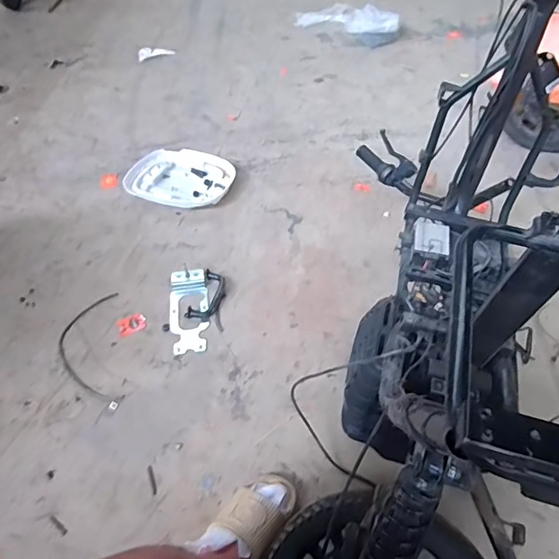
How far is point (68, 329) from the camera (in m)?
1.189
